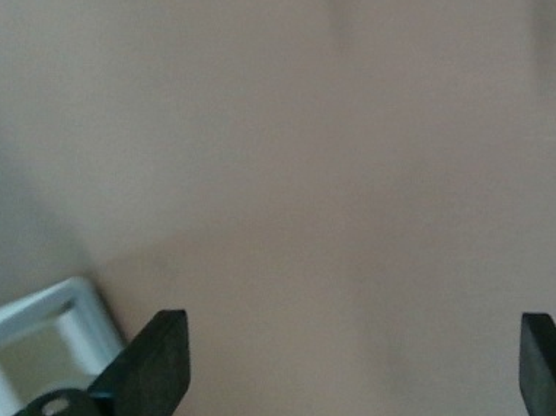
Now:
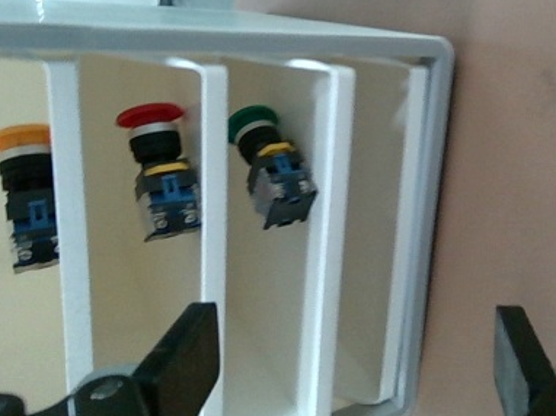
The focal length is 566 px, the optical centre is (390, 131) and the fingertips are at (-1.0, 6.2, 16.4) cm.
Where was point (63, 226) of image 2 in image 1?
out of view
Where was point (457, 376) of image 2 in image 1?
out of view
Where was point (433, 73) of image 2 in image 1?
[81, 309]
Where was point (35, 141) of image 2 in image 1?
out of view
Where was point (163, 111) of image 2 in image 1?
out of view
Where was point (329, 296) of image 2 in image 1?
out of view
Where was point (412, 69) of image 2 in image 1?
[59, 319]
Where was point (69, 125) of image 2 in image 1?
out of view
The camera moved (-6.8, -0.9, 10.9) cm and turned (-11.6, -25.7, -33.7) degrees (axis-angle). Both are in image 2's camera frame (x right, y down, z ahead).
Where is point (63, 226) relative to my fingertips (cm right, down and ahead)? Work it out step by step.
Match in image 1: out of view, so can't triangulate
Estimated depth ≈ 26.1 cm
Right of the camera = (x - centre x) × depth / focal length = (63 - 390) × 26.1 / 566 = -15.1 cm
Down from the camera = (y - centre y) × depth / focal length = (226 - 131) × 26.1 / 566 = 4.4 cm
From the fingertips = (right, down, depth) - fingertips = (-15.1, 4.4, 26.1) - (-1.0, 6.2, 16.4) = (-14.1, -1.8, 9.7) cm
If I closed now, would that point be between the fingertips? no
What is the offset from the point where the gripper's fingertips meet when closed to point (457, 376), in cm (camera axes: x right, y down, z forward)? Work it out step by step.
Match in image 1: out of view, so can't triangulate
Estimated depth ≈ 37.8 cm
Right of the camera = (x - centre x) × depth / focal length = (457 - 390) × 37.8 / 566 = 4.5 cm
Down from the camera = (y - centre y) × depth / focal length = (376 - 131) × 37.8 / 566 = 16.4 cm
From the fingertips = (right, down, depth) - fingertips = (4.5, 16.4, 37.8) - (-1.0, 6.2, 16.4) = (5.5, 10.2, 21.4) cm
If I closed now, would that point be between the fingertips? no
